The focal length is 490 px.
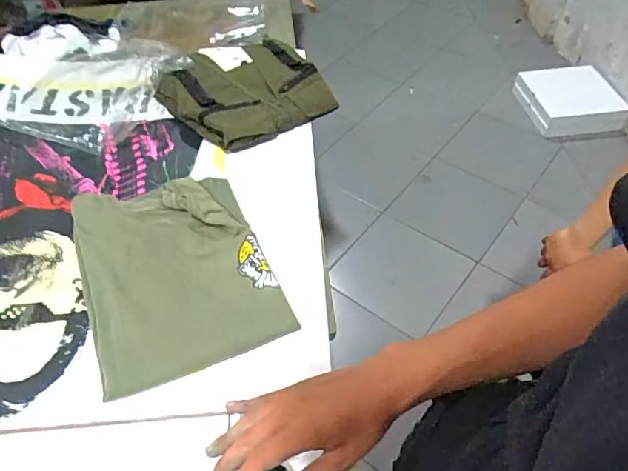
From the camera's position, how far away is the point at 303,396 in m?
0.416

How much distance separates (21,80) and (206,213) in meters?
0.549

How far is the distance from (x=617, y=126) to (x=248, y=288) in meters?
2.037

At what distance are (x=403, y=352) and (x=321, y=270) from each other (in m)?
0.233

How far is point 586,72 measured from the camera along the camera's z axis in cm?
221.6

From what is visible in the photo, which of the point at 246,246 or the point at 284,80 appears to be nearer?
the point at 246,246

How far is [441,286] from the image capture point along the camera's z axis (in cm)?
166.7

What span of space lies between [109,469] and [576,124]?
2.201 metres

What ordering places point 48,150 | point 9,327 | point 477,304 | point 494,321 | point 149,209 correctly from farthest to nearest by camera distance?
point 477,304 > point 48,150 > point 149,209 > point 9,327 > point 494,321

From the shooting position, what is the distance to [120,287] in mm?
563

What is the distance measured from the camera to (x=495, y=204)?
6.561 ft

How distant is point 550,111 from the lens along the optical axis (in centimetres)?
213.1

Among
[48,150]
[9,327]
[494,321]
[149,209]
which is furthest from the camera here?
[48,150]

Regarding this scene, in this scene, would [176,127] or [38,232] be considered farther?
[176,127]

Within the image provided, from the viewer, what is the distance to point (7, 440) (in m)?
0.450

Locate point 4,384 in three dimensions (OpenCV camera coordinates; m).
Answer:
(-0.347, 0.167, 0.537)

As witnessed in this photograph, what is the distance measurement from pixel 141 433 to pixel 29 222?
383 mm

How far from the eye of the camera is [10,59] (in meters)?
0.925

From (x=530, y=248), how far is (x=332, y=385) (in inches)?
58.47

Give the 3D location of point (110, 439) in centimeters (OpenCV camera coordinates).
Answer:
(-19.2, 19.3, 45.6)

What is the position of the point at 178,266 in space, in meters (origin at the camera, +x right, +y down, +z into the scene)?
(-0.166, 0.038, 0.593)

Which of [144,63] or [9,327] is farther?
[144,63]

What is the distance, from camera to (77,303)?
0.597m
